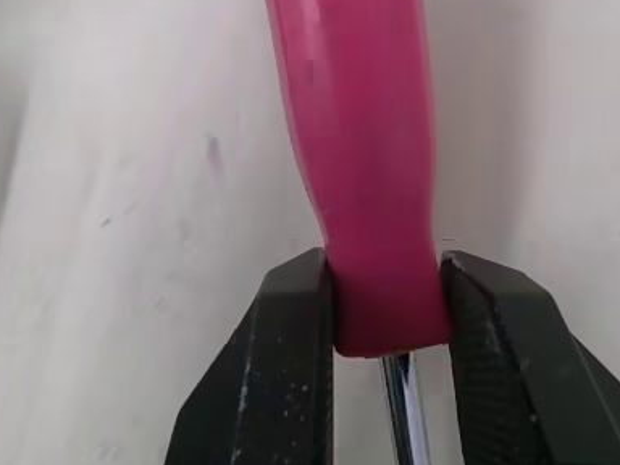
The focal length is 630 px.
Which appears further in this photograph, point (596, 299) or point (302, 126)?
point (596, 299)

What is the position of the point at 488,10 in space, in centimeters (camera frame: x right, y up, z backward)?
(3.2, 3.9, -11.0)

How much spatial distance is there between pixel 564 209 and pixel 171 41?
0.268 ft

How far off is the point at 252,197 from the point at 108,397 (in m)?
0.05

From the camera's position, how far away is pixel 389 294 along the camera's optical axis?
0.09 m

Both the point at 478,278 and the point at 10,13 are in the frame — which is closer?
the point at 478,278

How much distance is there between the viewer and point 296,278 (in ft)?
0.28

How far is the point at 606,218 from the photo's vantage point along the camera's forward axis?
0.11 meters

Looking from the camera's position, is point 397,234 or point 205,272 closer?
point 397,234

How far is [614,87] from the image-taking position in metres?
0.11

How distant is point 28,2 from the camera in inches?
5.17

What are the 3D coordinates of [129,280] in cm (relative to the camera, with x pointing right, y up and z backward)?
(-3.7, -1.0, -13.3)

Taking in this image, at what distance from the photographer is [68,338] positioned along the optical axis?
0.14m

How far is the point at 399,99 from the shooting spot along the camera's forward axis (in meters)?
0.08

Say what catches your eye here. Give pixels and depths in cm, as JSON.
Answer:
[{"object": "pink-handled steel screwdriver", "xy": [339, 68], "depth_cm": 7.9}]

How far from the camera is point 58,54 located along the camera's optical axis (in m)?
0.13

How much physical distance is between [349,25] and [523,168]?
0.161ft
